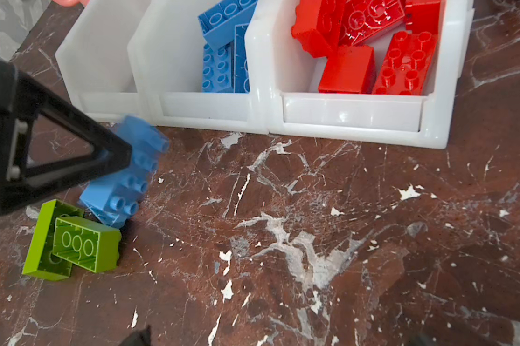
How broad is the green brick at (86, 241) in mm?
38
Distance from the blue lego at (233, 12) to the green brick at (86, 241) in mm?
223
